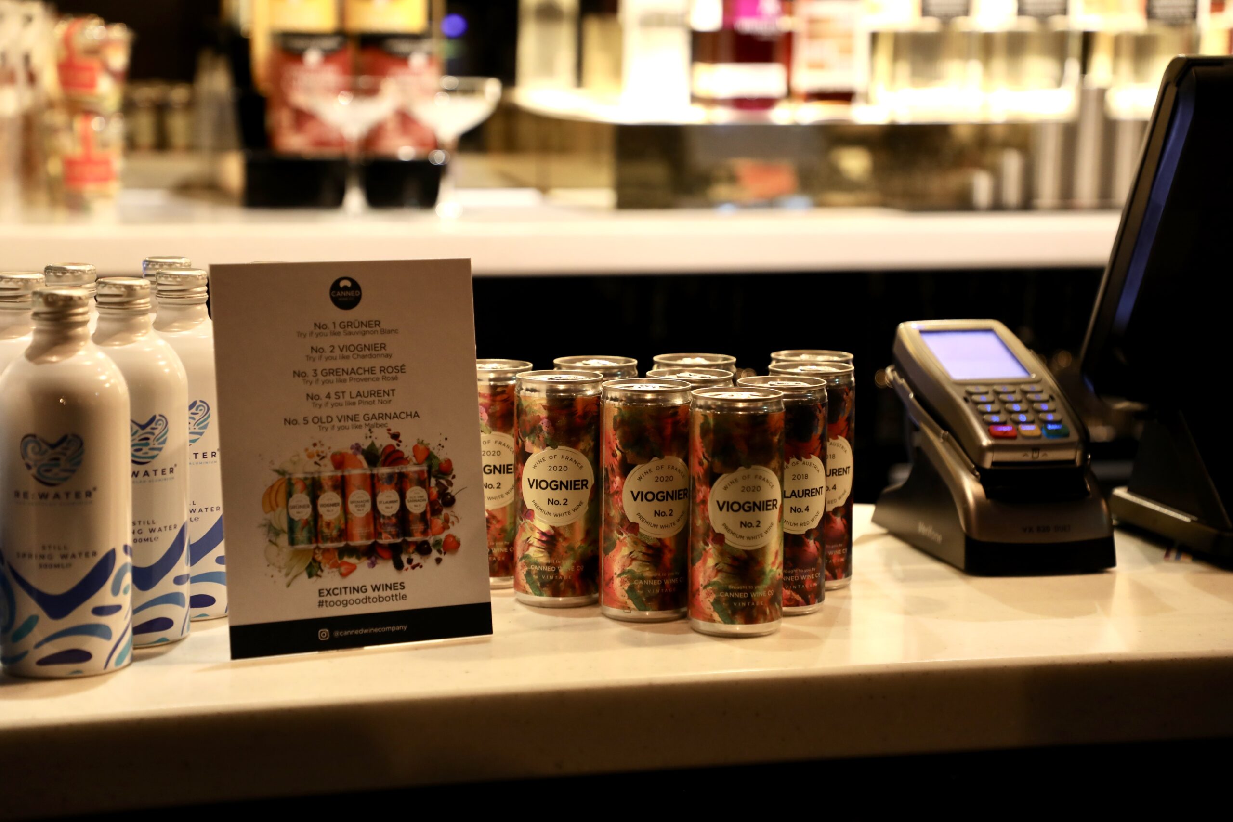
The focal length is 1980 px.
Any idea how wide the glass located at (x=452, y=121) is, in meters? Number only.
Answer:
0.090
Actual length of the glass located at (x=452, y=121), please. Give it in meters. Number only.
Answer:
0.155
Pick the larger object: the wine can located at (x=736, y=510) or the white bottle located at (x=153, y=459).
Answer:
white bottle
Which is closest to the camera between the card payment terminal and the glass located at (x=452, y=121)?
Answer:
card payment terminal
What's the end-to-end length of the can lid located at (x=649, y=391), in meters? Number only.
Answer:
0.046
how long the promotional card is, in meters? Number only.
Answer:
0.206
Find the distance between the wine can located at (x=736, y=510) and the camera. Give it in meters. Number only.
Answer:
1.069
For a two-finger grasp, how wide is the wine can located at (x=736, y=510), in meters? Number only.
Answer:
0.048
